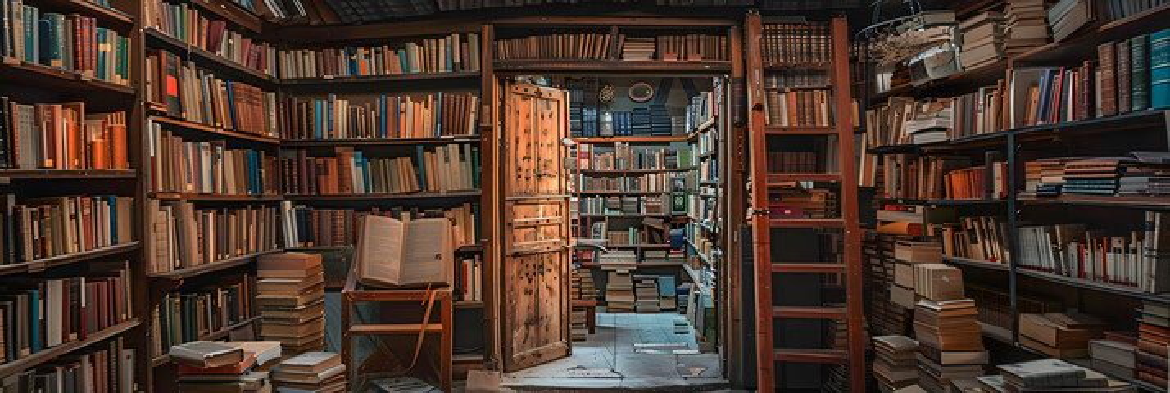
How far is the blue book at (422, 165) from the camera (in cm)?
494.1
